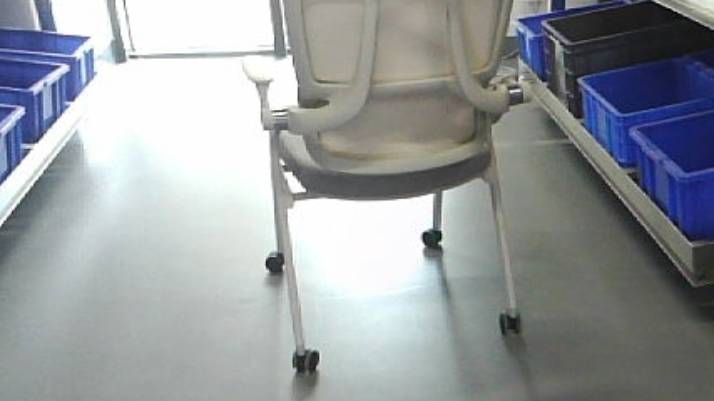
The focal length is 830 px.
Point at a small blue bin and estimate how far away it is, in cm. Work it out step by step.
Position in the image: (611, 92)
Endpoints: (590, 133), (693, 65)
Apparent span = sqrt((693 - 590)^2 + (133 - 65)^2) = 123 px
Actual span ≈ 35.9 cm
Depth = focal length * actual span / apparent span = 830 * 35.9 / 123 = 242.3 cm
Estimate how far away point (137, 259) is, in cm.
235.2
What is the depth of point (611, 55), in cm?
259.4
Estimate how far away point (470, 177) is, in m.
1.79
